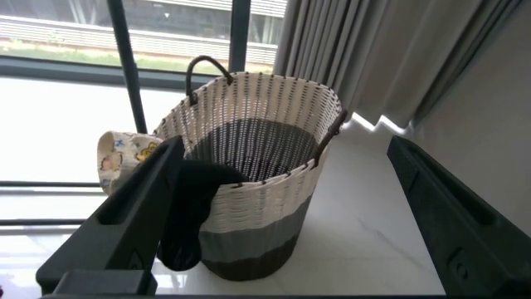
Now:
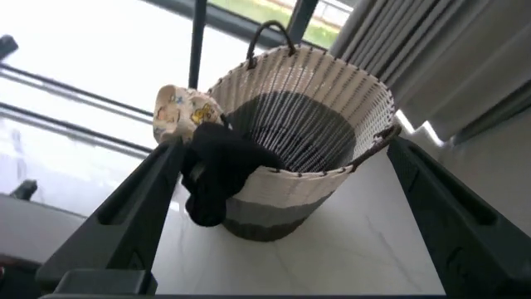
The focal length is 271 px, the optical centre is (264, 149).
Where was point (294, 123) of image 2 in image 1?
[257, 149]
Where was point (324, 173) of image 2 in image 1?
[288, 173]
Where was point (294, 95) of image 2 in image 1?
[246, 121]
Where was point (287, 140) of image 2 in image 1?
[256, 168]
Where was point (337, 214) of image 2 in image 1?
[329, 225]
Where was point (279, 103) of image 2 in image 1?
[235, 133]
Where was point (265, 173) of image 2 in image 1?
[228, 191]
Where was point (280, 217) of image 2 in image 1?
[266, 240]
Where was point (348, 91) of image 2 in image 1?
[295, 102]
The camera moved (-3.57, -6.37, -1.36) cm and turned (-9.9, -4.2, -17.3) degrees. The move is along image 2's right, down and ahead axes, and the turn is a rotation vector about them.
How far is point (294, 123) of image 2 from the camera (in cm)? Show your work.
In image 1: (257, 149)
Lens distortion: small
Corrected for the turn = (257, 149) rotated by (9.9, 4.2, 17.3) degrees = (284, 103)
Shift in y = 103 − 123 = -20 px
Pixels from centre = 103 − 149 = -46 px
Depth = (focal length × move down − pixels from centre × move ahead) ÷ shift = (271 × (-6.37) − (-46) × (-1.36)) ÷ (-20) = (-1726.27 − 62.56) ÷ (-20) = -1788.83 ÷ (-20) = 89.4 cm
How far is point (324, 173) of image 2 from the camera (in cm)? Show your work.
In image 1: (288, 173)
Lens distortion: small
Corrected for the turn = (288, 173) rotated by (9.9, 4.2, 17.3) degrees = (307, 136)
Shift in y = 136 − 173 = -37 px
Pixels from centre = 136 − 149 = -13 px
Depth = (focal length × move down − pixels from centre × move ahead) ÷ shift = (271 × (-6.37) − (-13) × (-1.36)) ÷ (-37) = (-1726.27 − 17.68) ÷ (-37) = -1743.95 ÷ (-37) = 47.1 cm
